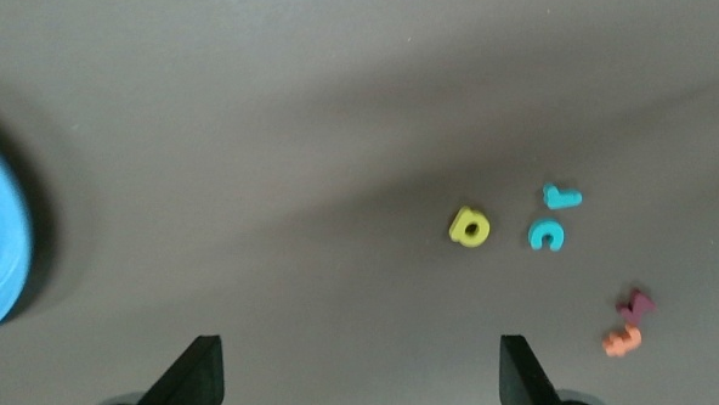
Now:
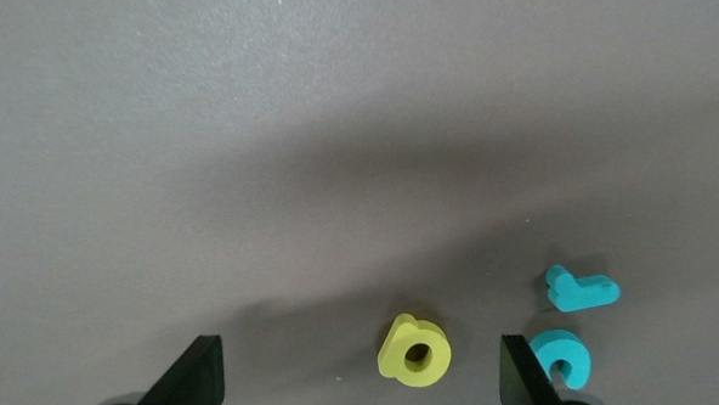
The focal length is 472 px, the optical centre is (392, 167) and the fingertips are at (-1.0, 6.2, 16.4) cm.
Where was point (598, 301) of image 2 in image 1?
[570, 202]
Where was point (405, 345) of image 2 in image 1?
[464, 224]
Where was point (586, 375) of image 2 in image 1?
[561, 241]
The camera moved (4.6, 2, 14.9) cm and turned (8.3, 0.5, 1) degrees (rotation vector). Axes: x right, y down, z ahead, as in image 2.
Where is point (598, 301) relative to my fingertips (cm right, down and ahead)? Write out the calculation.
In image 1: (570, 202)
Lens distortion: small
Without the rotation = (570, 202) rotated by (-8.3, -0.5, -1) degrees = (570, 269)
Shift in y = 269 - 301 = -32 px
Pixels from centre = 269 - 167 = 102 px
Depth = (focal length * move down - pixels from centre * move ahead) / shift = (472 * 2 - 102 * 14.9) / (-32) = (944 - 1519.8) / (-32) = -575.8 / (-32) = 18.0 cm
Right of the camera = (x - centre x) * depth / focal length = (598 - 392) * 18.0 / 472 = 7.9 cm
Down from the camera = (y - centre y) * depth / focal length = (301 - 167) * 18.0 / 472 = 5.1 cm
From the fingertips = (right, down, depth) - fingertips = (7.9, 5.1, 18.0) - (-1.0, 6.2, 16.4) = (8.9, -1.1, 1.6) cm
Would the fingertips close on that exact spot? no
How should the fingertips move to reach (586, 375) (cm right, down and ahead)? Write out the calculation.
In image 1: (561, 241)
Lens distortion: small
Without the rotation = (561, 241) rotated by (-8.3, -0.5, -1) degrees = (564, 310)
Shift in y = 310 - 375 = -65 px
Pixels from centre = 310 - 167 = 143 px
Depth = (focal length * move down - pixels from centre * move ahead) / shift = (472 * 2 - 143 * 14.9) / (-65) = (944 - 2130.7) / (-65) = -1186.7 / (-65) = 18.3 cm
Right of the camera = (x - centre x) * depth / focal length = (586 - 392) * 18.3 / 472 = 7.5 cm
Down from the camera = (y - centre y) * depth / focal length = (375 - 167) * 18.3 / 472 = 8.1 cm
From the fingertips = (right, down, depth) - fingertips = (7.5, 8.1, 18.3) - (-1.0, 6.2, 16.4) = (8.5, 1.9, 1.9) cm
Would the fingertips close on that exact spot? no
